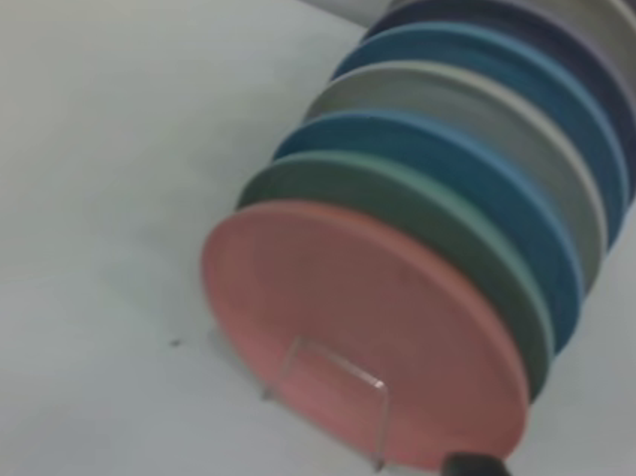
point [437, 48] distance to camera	0.49 m
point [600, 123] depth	0.48 m
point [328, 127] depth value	0.48 m
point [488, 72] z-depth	0.47 m
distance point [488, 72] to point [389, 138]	0.06 m
